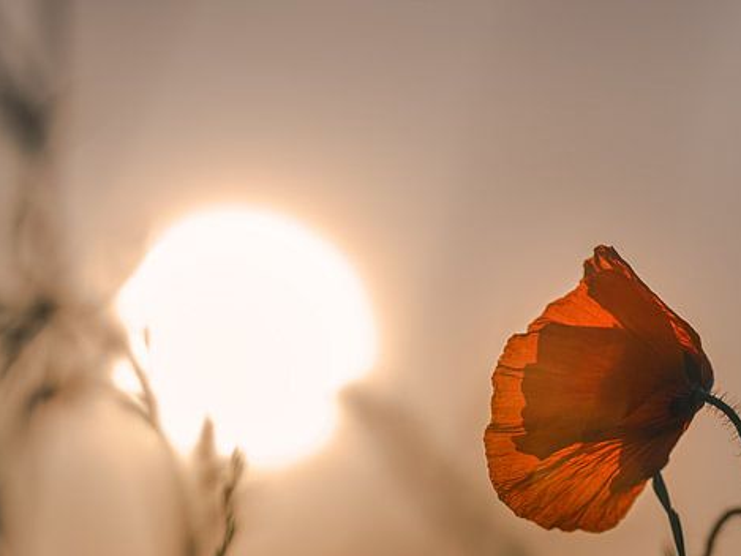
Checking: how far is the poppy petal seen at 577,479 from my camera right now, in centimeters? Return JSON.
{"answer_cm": 42.0}

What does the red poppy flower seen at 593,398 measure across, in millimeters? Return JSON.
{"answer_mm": 51}

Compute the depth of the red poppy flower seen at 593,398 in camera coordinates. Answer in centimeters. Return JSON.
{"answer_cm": 41.0}

